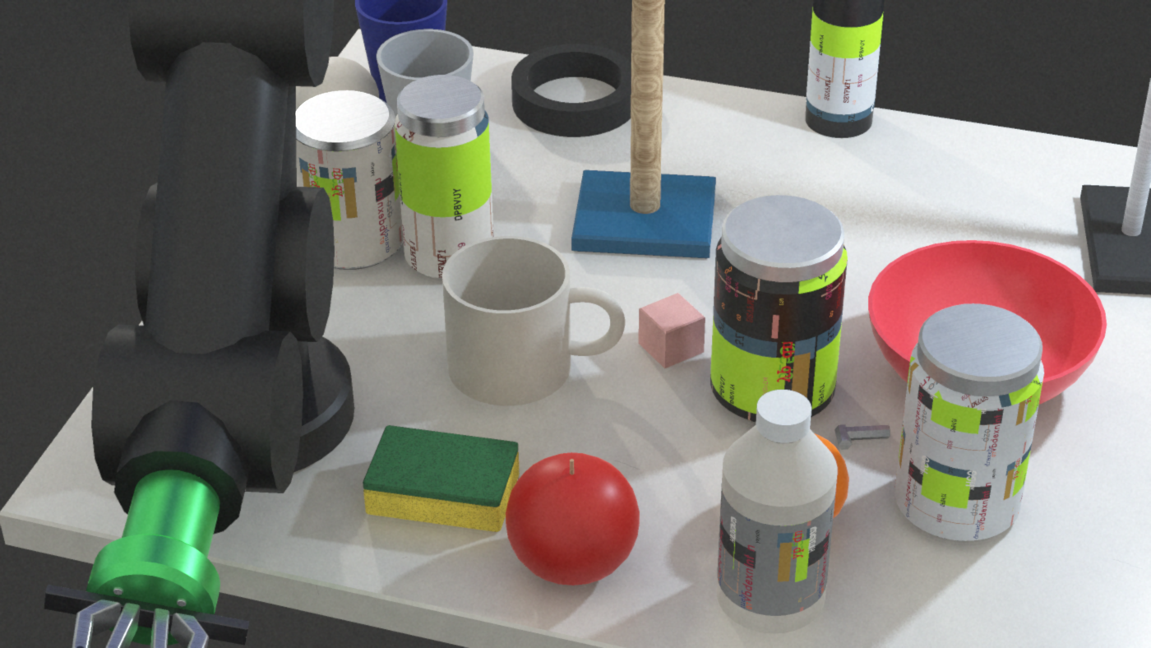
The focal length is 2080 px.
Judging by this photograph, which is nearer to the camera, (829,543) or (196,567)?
(196,567)

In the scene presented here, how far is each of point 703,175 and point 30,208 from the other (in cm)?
138.7

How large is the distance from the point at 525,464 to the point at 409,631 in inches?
5.56

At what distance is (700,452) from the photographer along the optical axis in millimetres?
1340

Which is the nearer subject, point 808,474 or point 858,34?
point 808,474

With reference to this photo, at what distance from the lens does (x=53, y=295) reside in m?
2.566

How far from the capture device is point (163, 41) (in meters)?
1.214

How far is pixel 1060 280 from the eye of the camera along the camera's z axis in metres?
1.405

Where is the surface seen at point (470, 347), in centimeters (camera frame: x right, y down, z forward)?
(-6.8, 1.5, 135.6)

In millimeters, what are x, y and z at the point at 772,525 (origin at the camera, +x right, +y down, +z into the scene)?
(110, 113, 1163)

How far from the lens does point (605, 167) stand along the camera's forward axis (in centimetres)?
159.4

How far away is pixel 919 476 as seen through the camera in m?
1.254

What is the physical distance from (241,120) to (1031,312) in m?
0.558

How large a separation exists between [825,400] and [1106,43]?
1815mm

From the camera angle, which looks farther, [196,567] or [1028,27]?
[1028,27]

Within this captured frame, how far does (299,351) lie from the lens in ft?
4.318

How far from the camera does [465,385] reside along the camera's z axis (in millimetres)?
1381
